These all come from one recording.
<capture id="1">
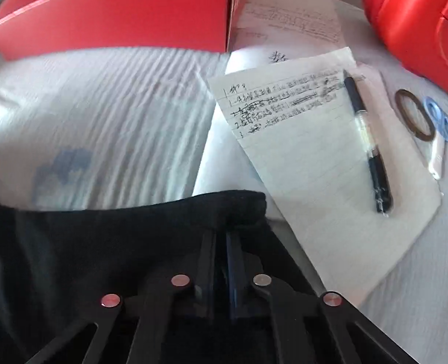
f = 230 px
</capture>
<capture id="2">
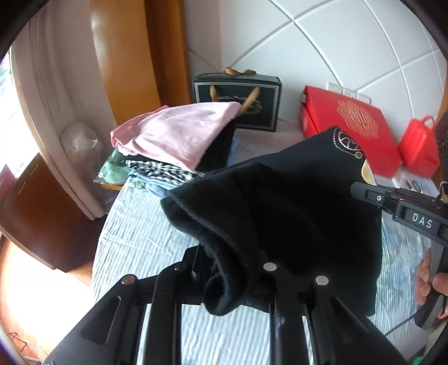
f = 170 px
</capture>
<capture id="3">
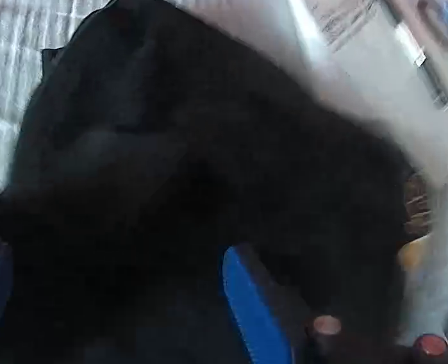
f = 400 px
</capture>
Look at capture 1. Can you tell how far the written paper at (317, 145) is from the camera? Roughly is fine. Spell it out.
fourteen centimetres
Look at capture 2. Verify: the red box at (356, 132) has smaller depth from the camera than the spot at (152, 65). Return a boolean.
true
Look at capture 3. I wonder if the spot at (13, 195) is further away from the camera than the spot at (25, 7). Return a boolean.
false
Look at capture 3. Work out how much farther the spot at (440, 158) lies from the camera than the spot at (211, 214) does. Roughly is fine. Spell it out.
nine centimetres
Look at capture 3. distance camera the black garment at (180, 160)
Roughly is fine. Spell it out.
fifteen centimetres
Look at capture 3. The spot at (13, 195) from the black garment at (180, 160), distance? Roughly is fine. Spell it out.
seven centimetres
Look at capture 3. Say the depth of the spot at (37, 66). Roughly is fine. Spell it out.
sixteen centimetres
